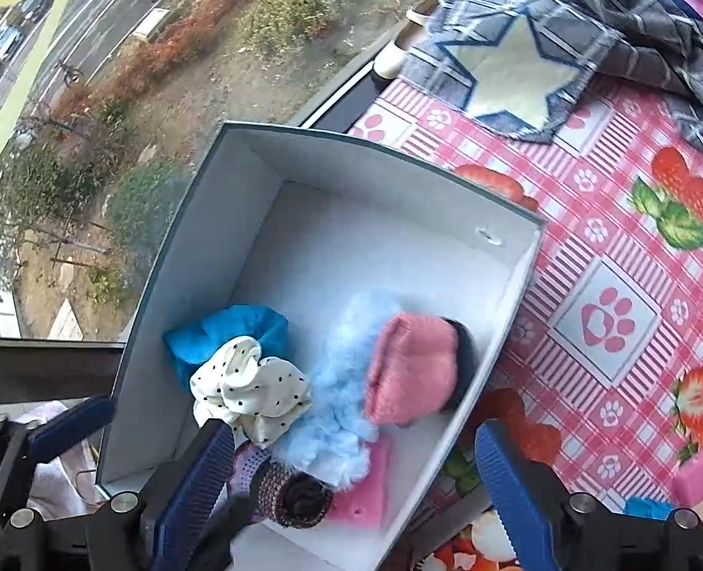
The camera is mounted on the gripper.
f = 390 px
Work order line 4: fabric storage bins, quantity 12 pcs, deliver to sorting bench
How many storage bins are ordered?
12 pcs
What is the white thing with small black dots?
It looks like a bunched-up piece of fabric, possibly a scrunchie.
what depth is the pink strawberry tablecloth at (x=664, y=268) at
223 millimeters.
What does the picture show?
A robot gripper's view of an open box holding soft fabric items, set on a patterned pink cloth beside a window.
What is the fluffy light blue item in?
An open box.
